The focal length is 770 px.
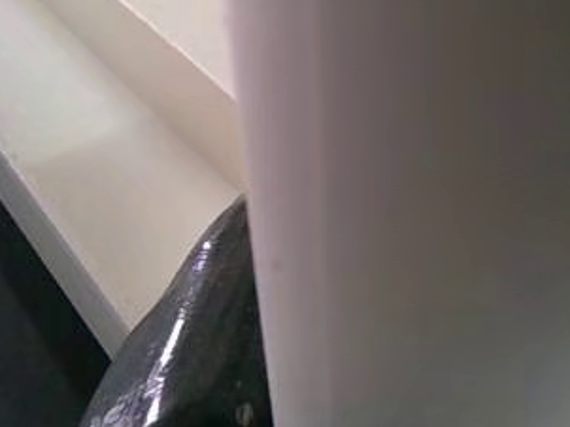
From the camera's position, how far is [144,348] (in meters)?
0.067

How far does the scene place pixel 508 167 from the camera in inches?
1.91

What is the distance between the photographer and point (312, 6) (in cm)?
5.1

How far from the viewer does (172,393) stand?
0.063 metres

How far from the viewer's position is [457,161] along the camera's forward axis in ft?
0.163

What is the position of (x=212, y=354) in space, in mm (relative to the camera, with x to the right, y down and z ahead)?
(-6, 11, 65)

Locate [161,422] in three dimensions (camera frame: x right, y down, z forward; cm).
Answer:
(-0.9, 1.5, 6.2)

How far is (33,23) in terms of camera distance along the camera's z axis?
10.03 inches

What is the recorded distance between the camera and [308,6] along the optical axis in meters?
0.052

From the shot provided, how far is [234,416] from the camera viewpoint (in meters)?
0.064

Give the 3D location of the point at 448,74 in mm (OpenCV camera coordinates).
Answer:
(10, -9, 47)

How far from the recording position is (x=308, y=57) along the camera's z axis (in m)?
0.054
